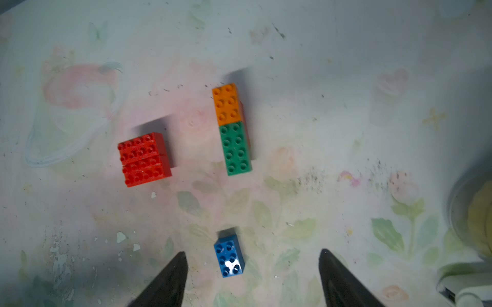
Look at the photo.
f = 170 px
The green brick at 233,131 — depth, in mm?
230 millimetres.

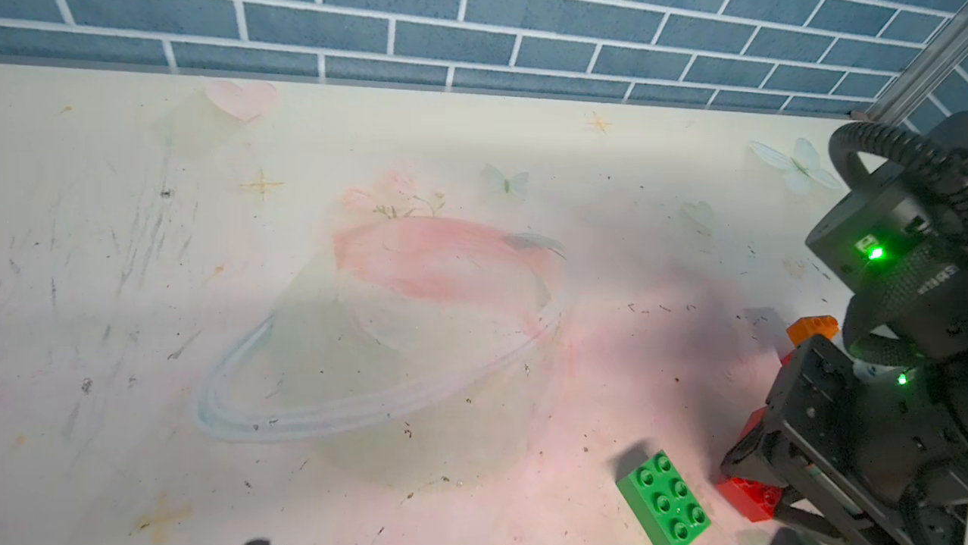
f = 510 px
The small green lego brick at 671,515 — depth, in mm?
301 millimetres.

